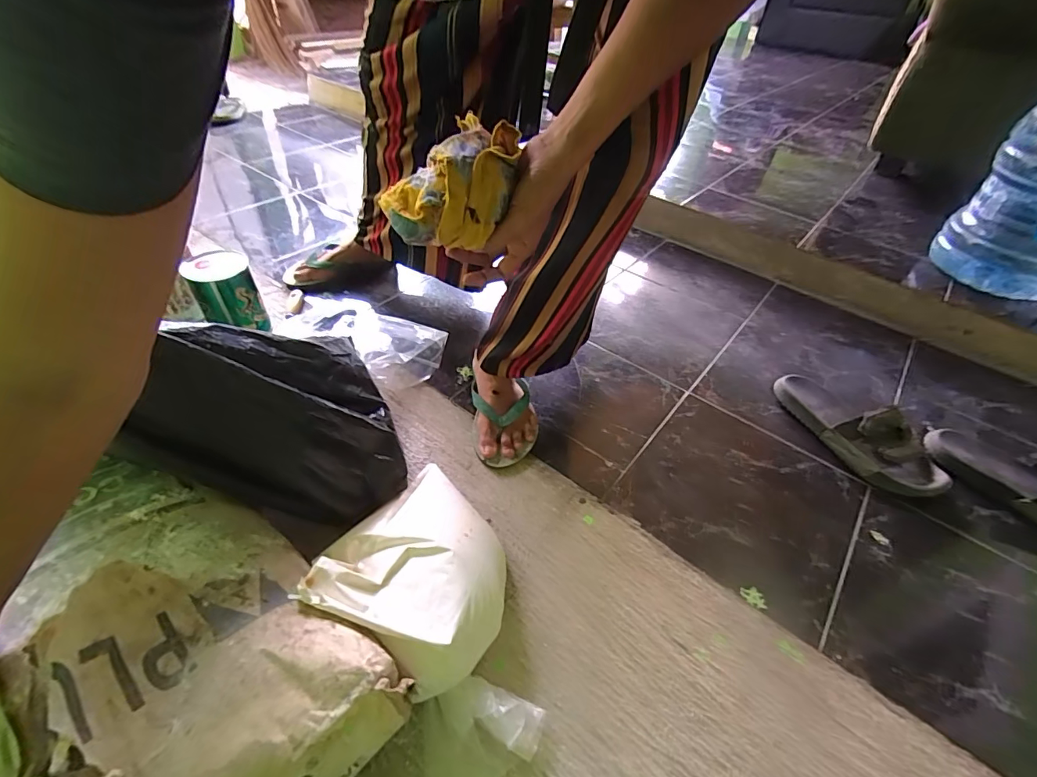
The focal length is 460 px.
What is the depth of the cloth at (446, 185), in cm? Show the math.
Endpoints: (403, 241), (519, 133)
Physical size ≈ 13.8 cm
Size in the image = √((519 − 403)² + (241 − 133)²) = 158 px
Depth = focal length × physical size ÷ size in the image = 460 × 13.8 ÷ 158 = 40.2 cm
